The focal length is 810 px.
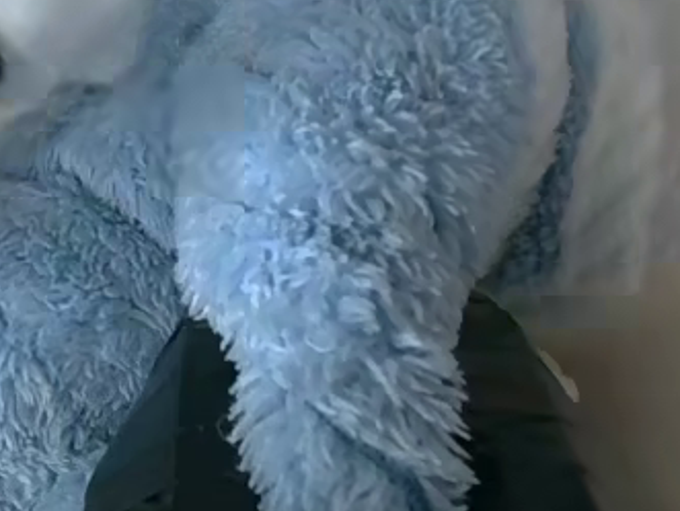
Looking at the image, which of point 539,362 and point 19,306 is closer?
point 539,362

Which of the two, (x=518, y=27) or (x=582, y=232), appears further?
(x=582, y=232)

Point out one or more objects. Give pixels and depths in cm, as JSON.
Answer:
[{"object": "towel", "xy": [307, 208], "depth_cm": 6.3}]

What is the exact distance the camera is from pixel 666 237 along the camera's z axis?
9.8 cm

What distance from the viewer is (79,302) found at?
0.089m

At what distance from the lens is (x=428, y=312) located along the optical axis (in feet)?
0.202

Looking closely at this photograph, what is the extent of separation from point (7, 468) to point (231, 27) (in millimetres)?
53

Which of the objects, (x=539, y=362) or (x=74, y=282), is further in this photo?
(x=74, y=282)

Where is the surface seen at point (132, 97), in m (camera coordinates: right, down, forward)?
(-0.025, -0.019, 0.094)

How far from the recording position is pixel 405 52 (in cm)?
7.0

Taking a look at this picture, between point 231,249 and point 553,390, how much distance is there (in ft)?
0.090

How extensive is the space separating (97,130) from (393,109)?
45 mm

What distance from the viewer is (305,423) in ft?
0.192

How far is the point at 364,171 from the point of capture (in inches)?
2.51

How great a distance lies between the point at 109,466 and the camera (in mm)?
60

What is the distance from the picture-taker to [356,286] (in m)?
0.060

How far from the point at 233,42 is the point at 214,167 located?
0.056 feet

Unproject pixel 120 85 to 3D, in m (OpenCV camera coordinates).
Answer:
(-0.027, -0.021, 0.096)
